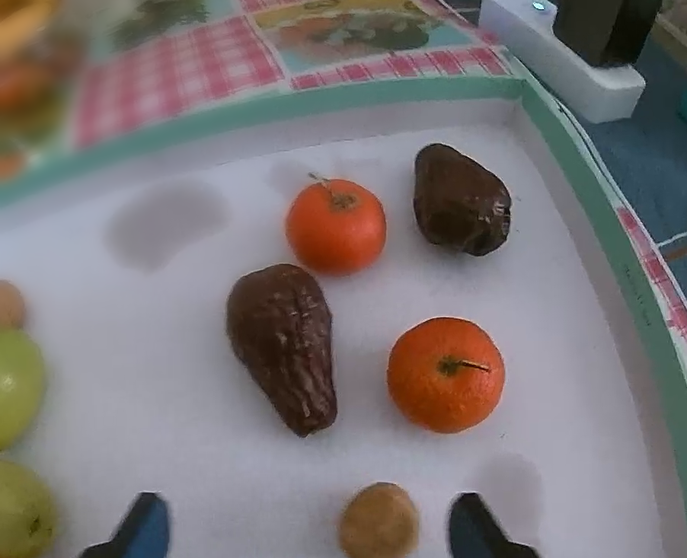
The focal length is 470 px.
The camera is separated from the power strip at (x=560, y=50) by 24 cm.
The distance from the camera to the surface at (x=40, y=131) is 25 cm.
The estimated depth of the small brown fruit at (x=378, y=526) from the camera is 12 cm.
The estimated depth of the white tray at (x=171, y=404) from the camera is 16 cm.
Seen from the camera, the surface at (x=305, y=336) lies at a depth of 14 cm.
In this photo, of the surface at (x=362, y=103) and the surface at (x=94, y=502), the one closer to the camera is the surface at (x=94, y=502).
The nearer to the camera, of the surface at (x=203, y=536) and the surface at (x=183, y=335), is the surface at (x=203, y=536).
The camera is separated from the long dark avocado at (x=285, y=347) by 14 cm.
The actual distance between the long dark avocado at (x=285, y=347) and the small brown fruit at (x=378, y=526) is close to 6 cm.
